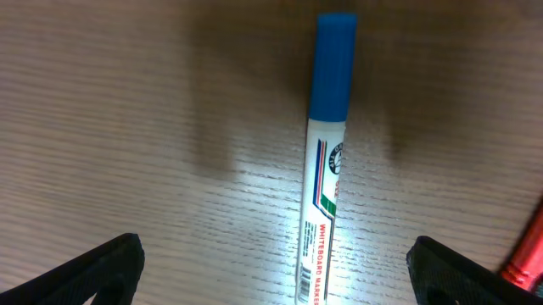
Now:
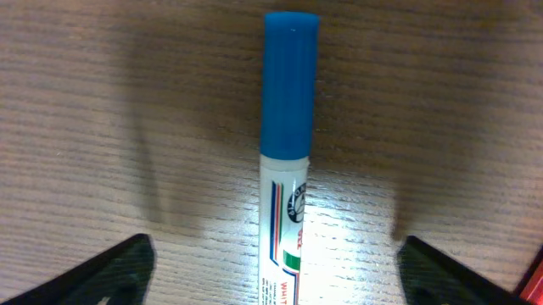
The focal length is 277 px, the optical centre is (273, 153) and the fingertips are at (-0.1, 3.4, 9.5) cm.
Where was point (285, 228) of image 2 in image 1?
[326, 179]
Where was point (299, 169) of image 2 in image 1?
[339, 130]
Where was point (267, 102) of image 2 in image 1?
[317, 79]
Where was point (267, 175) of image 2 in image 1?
[314, 134]
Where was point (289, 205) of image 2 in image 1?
[330, 158]
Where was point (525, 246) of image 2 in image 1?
[522, 206]
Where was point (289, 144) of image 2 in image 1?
[332, 111]
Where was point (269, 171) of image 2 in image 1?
[316, 131]
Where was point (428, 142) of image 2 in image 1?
[436, 116]
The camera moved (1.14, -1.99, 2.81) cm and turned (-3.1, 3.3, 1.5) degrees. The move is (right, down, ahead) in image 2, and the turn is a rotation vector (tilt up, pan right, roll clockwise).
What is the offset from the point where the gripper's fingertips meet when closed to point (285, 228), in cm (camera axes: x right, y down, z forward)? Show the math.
In image 1: (326, 179)
Lens distortion: small
Without the rotation = (326, 179) rotated by (3.1, -3.3, -1.5) degrees = (310, 163)
Parallax in y = 163 - 228 = -65 px
Pixels from centre = 163 - 153 = 10 px
Depth = (focal length * move down - pixels from centre * move ahead) / parallax = (277 * (-1.99) - 10 * 2.81) / (-65) = (-551.23 - 28.1) / (-65) = -579.33 / (-65) = 8.9 cm
Right of the camera = (x - centre x) * depth / focal length = (285 - 273) * 8.9 / 277 = 0.4 cm
Down from the camera = (y - centre y) * depth / focal length = (228 - 153) * 8.9 / 277 = 2.4 cm
Offset = (right, down, depth) - fingertips = (0.4, 2.4, 8.9) - (-0.1, 3.4, 9.5) = (0.5, -1.0, -0.6) cm
Between the fingers? maybe
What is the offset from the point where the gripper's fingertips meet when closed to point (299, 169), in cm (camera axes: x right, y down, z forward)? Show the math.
In image 1: (339, 130)
Lens distortion: small
Without the rotation = (339, 130) rotated by (3.1, -3.3, -1.5) degrees = (322, 114)
Parallax in y = 114 - 169 = -55 px
Pixels from centre = 114 - 153 = -39 px
Depth = (focal length * move down - pixels from centre * move ahead) / parallax = (277 * (-1.99) - (-39) * 2.81) / (-55) = (-551.23 - (-109.59)) / (-55) = -441.64 / (-55) = 8.0 cm
Right of the camera = (x - centre x) * depth / focal length = (299 - 273) * 8.0 / 277 = 0.8 cm
Down from the camera = (y - centre y) * depth / focal length = (169 - 153) * 8.0 / 277 = 0.5 cm
Offset = (right, down, depth) - fingertips = (0.8, 0.5, 8.0) - (-0.1, 3.4, 9.5) = (0.9, -2.9, -1.5) cm
Between the fingers? no
